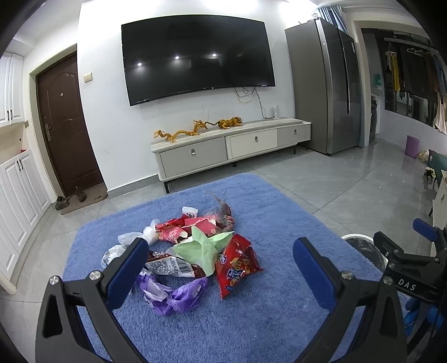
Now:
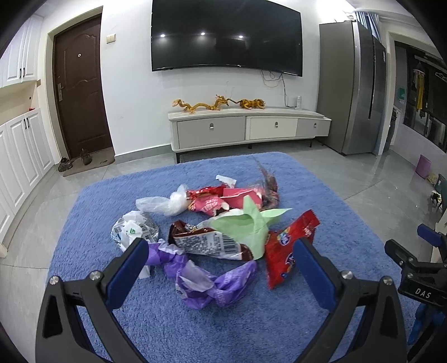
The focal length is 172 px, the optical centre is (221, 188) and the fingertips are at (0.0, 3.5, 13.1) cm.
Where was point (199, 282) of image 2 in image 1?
[158, 294]
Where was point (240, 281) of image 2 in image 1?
[189, 293]
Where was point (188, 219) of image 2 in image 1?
[160, 247]
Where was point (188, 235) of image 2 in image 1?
[153, 260]
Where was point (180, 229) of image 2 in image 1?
[150, 256]
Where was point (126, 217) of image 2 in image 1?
[111, 251]
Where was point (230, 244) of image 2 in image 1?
[183, 265]
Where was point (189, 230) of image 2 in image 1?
[156, 256]
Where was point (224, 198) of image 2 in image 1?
[184, 228]
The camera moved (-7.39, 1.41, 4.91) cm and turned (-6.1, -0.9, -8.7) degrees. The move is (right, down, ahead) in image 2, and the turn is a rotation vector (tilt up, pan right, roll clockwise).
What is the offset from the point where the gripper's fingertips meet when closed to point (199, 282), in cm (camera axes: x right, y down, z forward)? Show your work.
In image 1: (158, 294)
Lens distortion: too large to triangulate
Estimated depth ≈ 13.8 cm
Right of the camera ≈ -2.0 cm
Down from the camera ≈ 8.6 cm
From the fingertips = (right, down, depth) − fingertips = (-2.0, 8.6, 13.8) − (0.0, 3.5, 13.1) = (-2.0, 5.1, 0.7) cm
Would the fingertips close on that exact spot? no
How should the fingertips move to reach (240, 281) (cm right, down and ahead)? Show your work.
In image 1: (189, 293)
Lens distortion: too large to triangulate
Estimated depth ≈ 15.1 cm
Right of the camera ≈ 2.0 cm
Down from the camera ≈ 9.2 cm
From the fingertips = (right, down, depth) − fingertips = (2.0, 9.2, 15.1) − (0.0, 3.5, 13.1) = (2.0, 5.7, 2.0) cm
Would the fingertips close on that exact spot? no
